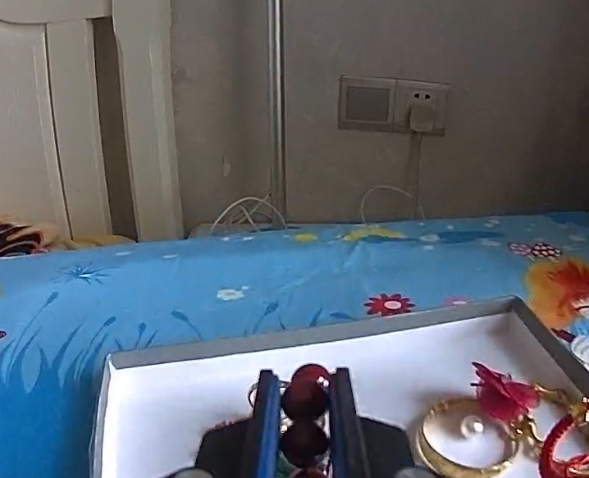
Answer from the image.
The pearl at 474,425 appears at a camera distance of 27.1cm.
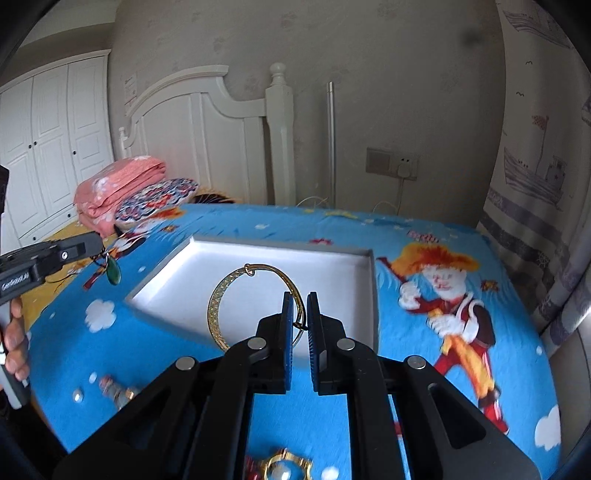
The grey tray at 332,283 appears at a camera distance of 28.9cm.
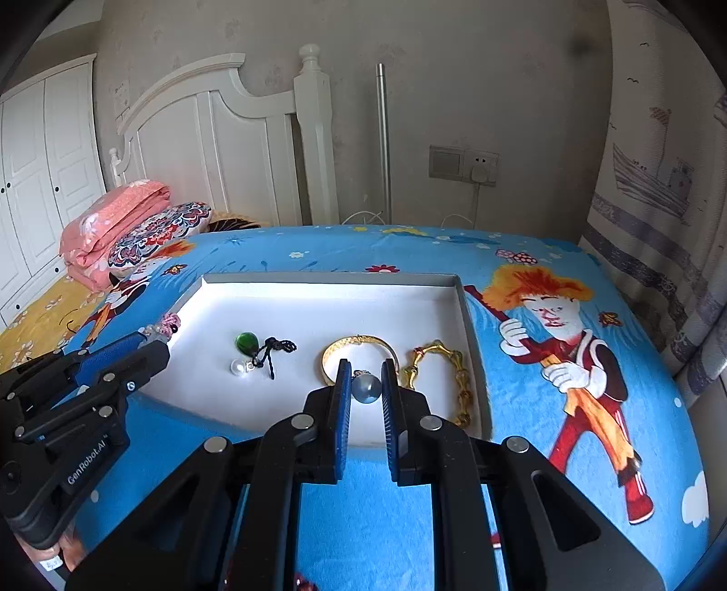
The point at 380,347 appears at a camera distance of 23.4cm.
